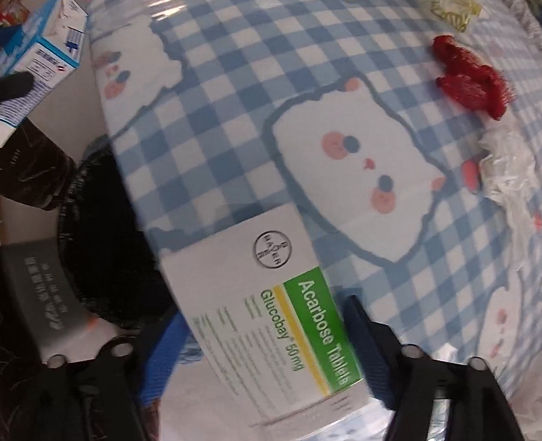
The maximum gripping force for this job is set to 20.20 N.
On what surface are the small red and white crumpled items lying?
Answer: They are lying on a blue-and-white checked cloth decorated with pale, cartoon-like shapes.
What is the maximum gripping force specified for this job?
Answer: 20.20 N
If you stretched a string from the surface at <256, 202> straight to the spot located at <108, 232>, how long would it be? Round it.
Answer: 17 in.
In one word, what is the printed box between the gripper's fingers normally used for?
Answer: Packaging
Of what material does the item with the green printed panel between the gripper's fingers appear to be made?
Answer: Thin cardboard
